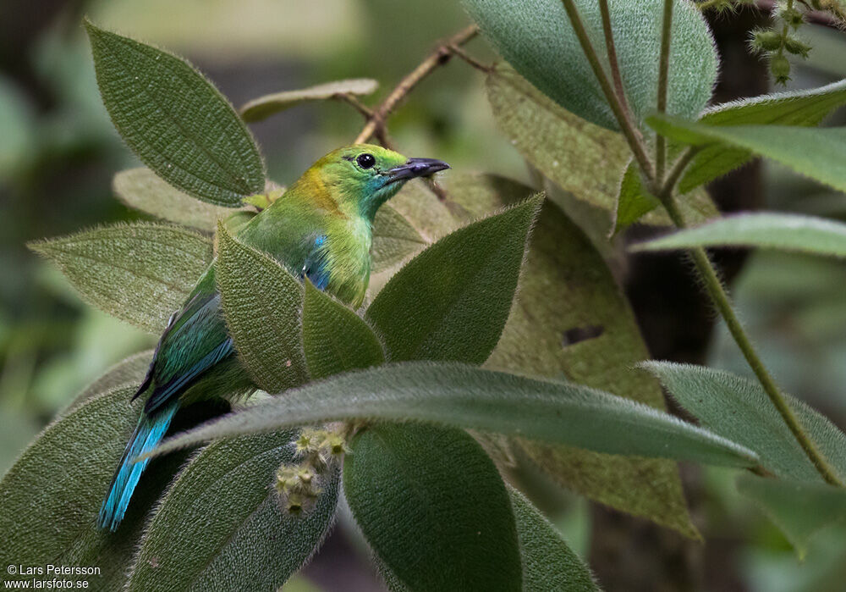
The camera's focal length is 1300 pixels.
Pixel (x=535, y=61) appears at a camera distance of 32cm.
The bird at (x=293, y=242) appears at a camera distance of 41cm.
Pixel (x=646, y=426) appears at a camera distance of 26cm.
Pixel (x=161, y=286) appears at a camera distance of 36cm.
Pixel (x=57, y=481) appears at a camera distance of 33cm.
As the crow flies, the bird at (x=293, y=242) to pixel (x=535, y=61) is 12cm.
